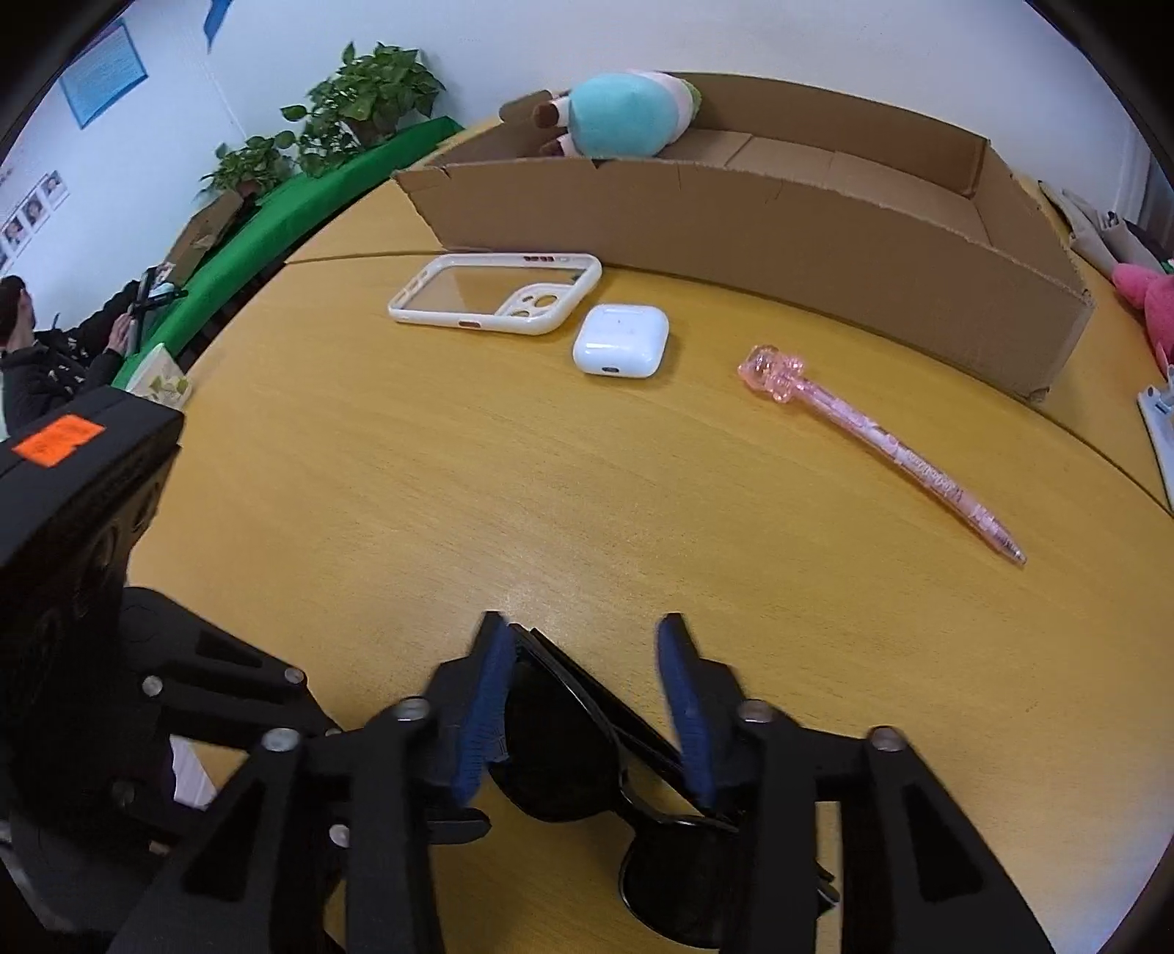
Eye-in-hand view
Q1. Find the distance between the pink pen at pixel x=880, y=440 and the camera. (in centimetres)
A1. 15.8 cm

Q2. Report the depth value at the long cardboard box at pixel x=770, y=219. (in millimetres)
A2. 171 mm

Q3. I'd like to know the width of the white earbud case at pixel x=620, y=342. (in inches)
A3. 1.7 in

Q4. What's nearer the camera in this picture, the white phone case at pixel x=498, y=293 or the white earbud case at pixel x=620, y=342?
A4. The white earbud case

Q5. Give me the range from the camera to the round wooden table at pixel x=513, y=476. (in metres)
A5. 0.200 m

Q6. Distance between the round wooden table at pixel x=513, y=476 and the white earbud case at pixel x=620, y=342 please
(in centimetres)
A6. 8.0 cm

